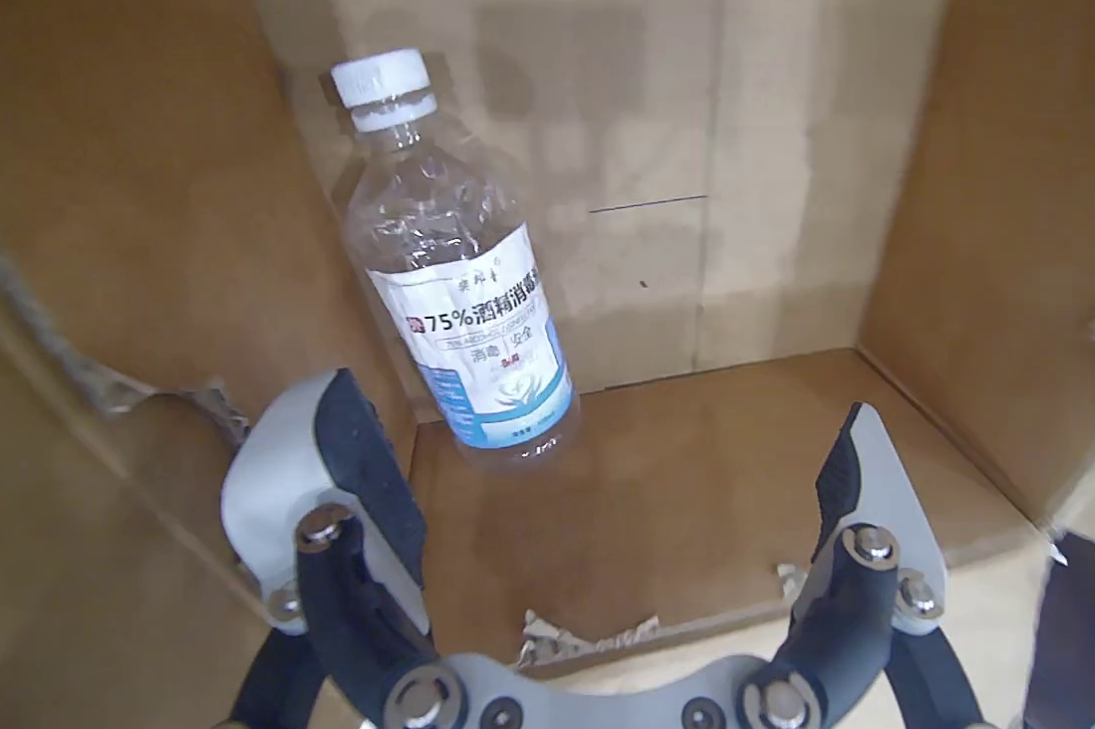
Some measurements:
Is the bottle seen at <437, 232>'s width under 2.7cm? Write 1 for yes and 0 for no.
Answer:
0
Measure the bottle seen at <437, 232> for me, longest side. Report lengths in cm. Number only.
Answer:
16.9
